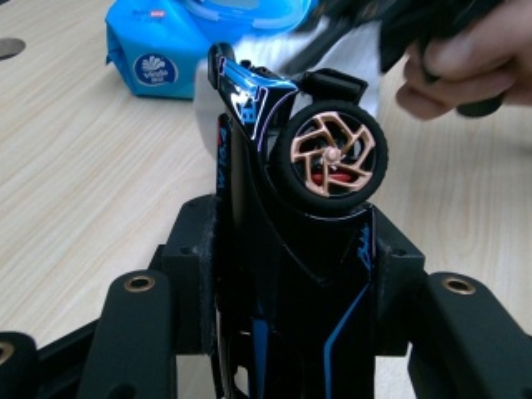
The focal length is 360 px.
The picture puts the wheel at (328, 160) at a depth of 7 cm.
